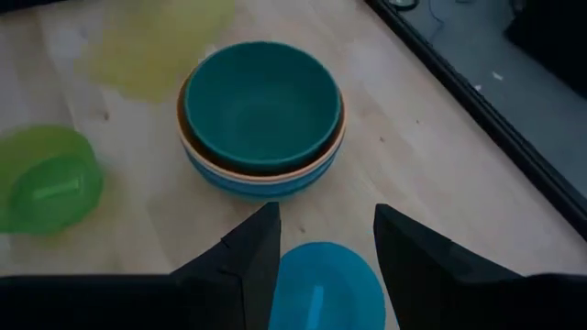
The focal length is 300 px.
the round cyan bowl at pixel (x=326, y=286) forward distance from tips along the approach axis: 6.4 inches
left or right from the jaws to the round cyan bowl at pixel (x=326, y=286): right
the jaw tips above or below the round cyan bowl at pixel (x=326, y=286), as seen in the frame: above
